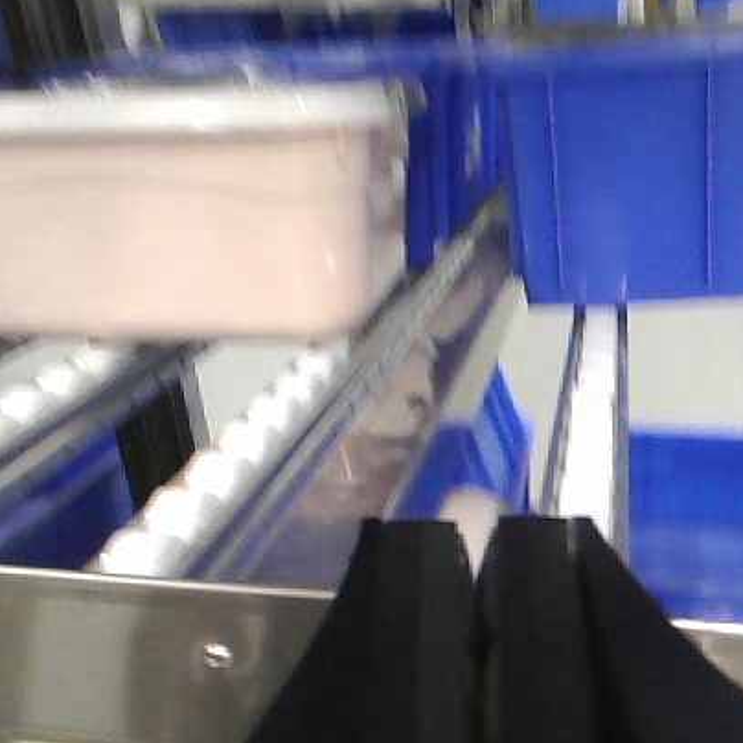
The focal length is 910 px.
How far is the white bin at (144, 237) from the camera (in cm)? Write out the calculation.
Real span ~ 15.4 cm
Endpoints: (142, 89), (147, 338)
Apparent span = sqrt((147 - 142)**2 + (338 - 89)**2) = 249 px
Depth = focal length * real span / apparent span = 910 * 15.4 / 249 = 56.3 cm
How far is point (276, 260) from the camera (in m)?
0.534
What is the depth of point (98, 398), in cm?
54.1
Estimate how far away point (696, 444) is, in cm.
118.1
